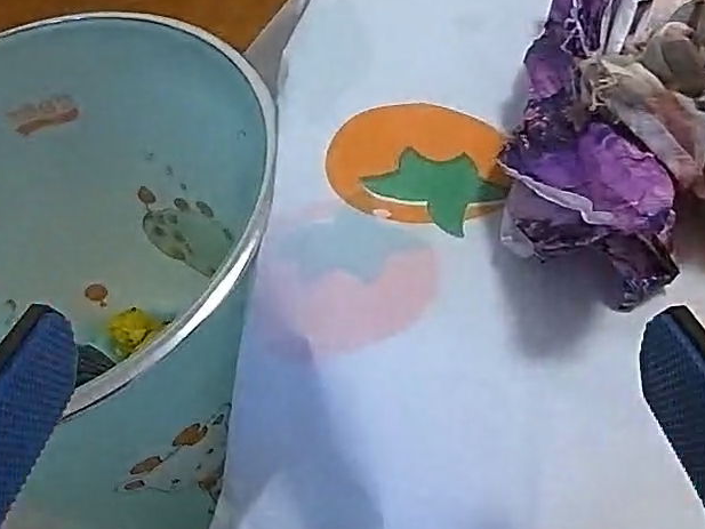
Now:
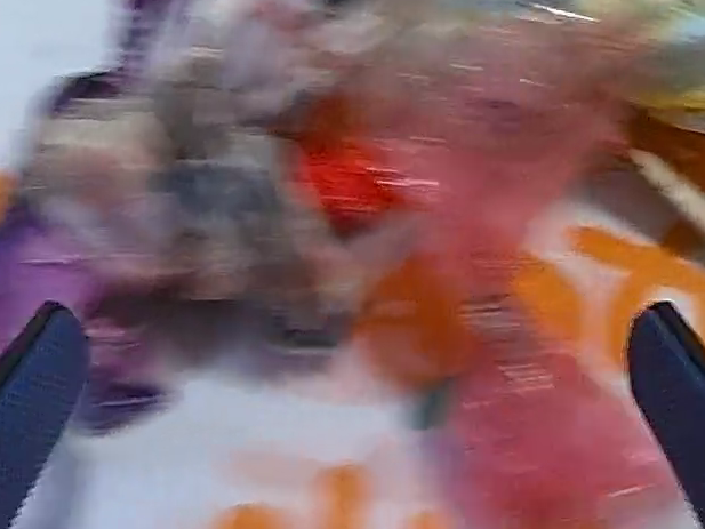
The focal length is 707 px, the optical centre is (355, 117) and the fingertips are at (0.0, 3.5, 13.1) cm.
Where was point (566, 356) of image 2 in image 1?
out of view
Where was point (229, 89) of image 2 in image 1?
out of view
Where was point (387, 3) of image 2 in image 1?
out of view
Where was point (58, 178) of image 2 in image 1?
[632, 95]
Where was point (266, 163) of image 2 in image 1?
out of view
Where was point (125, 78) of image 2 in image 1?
[592, 42]
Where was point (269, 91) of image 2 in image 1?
out of view
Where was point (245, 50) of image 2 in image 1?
out of view
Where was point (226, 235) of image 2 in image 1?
out of view
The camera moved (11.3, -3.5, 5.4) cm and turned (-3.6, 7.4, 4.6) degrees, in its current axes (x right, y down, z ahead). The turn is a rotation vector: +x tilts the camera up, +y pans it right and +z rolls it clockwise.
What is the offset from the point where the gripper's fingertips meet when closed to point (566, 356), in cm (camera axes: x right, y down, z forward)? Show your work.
In image 1: out of view, so can't triangulate
Estimated depth ≈ 13.5 cm
Right of the camera ≈ 4.3 cm
Down from the camera ≈ 4.9 cm
From the fingertips = (right, down, depth) − fingertips = (4.3, 4.9, 13.5) − (0.0, 3.5, 13.1) = (4.3, 1.4, 0.4) cm
Is that point where the fingertips would close? maybe
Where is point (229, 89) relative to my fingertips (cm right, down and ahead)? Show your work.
In image 1: out of view, so can't triangulate
Estimated depth ≈ 15.7 cm
Right of the camera = (x − centre x) × depth ÷ focal length = (229 − 355) × 15.7 ÷ 707 = -2.8 cm
Down from the camera = (y − centre y) × depth ÷ focal length = (89 − 117) × 15.7 ÷ 707 = -0.6 cm
From the fingertips = (right, down, depth) − fingertips = (-2.8, -0.6, 15.7) − (0.0, 3.5, 13.1) = (-2.8, -4.1, 2.6) cm
Is that point where the fingertips would close? no
